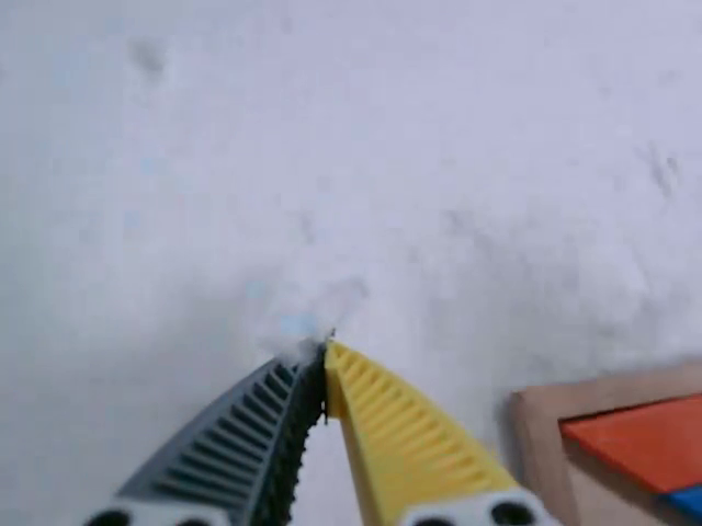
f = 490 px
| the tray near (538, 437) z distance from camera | 15.1 centimetres. |
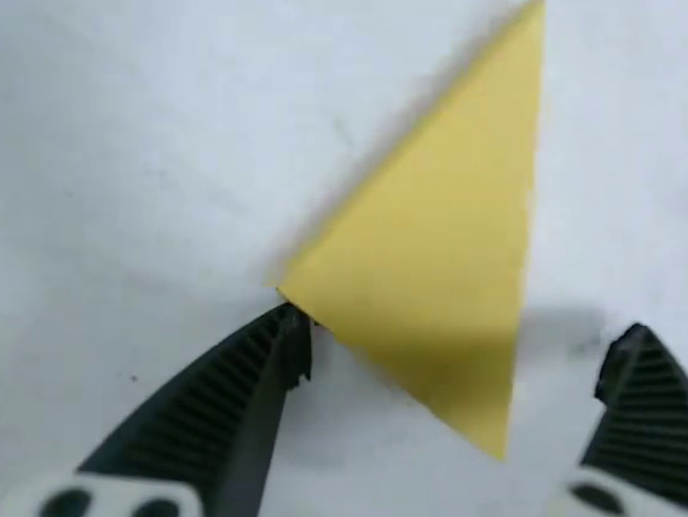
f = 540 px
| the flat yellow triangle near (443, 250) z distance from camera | 11.5 centimetres. |
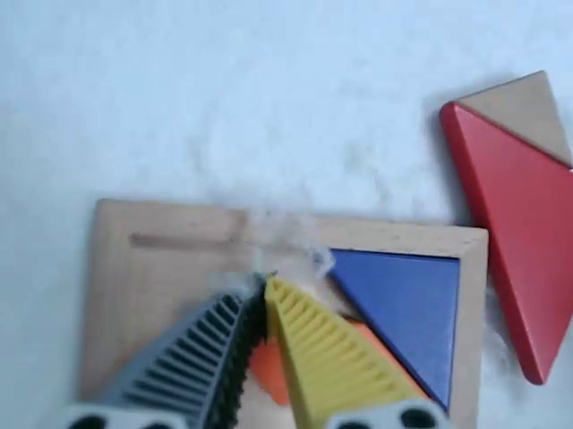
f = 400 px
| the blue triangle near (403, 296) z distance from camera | 12.6 centimetres. |
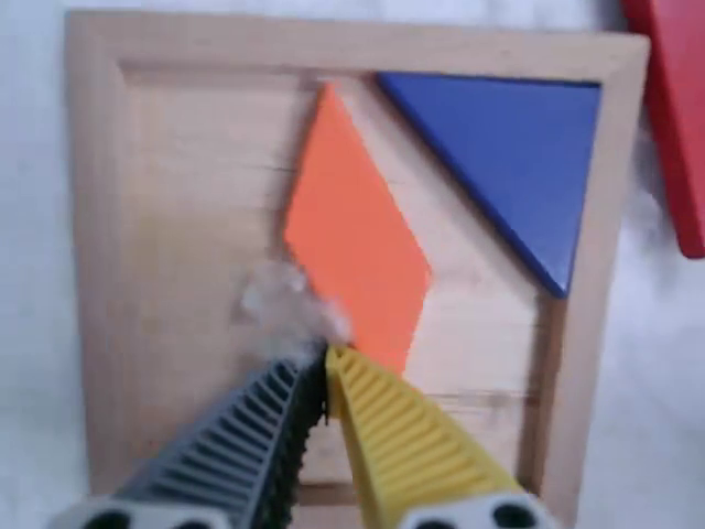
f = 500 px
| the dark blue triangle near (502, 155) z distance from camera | 11.0 centimetres. |
